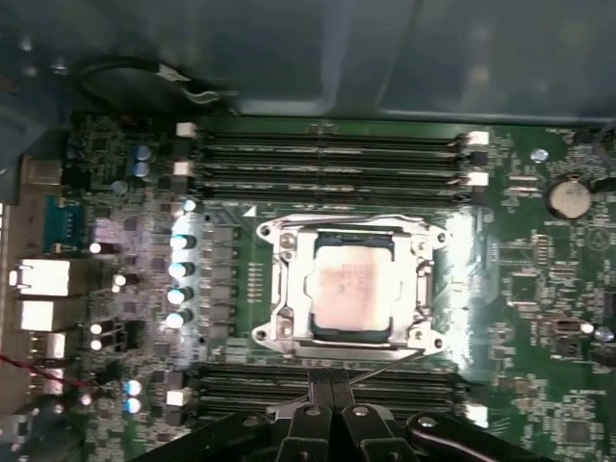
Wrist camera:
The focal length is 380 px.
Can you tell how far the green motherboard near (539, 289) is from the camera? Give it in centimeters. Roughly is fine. 20 cm
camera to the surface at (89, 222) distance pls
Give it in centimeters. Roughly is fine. 21 cm
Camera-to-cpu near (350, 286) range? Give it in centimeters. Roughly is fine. 20 cm
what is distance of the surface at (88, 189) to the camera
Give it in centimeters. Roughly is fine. 21 cm
